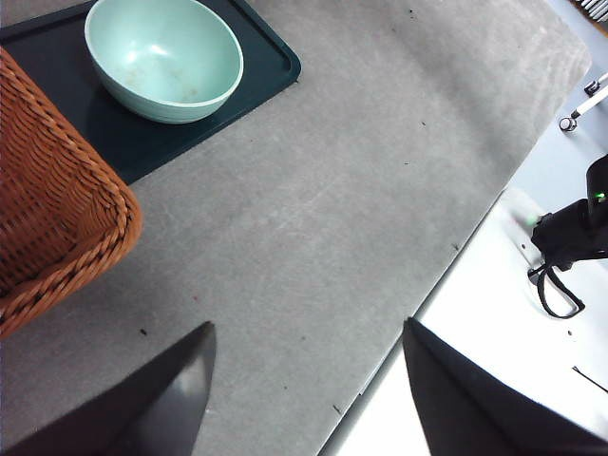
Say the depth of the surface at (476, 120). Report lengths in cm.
approx. 57.6 cm

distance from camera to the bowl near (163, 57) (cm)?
approx. 40.0 cm

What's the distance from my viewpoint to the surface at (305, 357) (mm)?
approx. 348 mm

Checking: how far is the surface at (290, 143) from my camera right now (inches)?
approx. 17.0 in

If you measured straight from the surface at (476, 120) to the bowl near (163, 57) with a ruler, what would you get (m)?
approx. 0.397 m

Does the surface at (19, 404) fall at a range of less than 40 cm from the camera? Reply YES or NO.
YES

